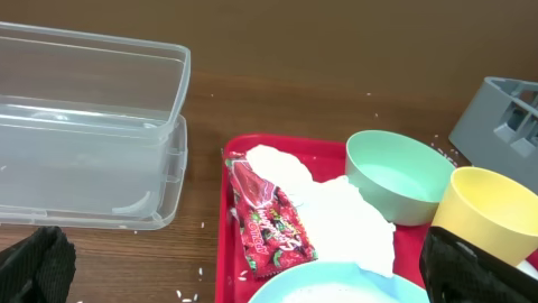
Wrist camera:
I need to center on the yellow cup. Shift left or right?
right

Determine if the end effector, advanced 8 cm along its pointing direction, would still be short of the yellow cup. Yes or no?
yes

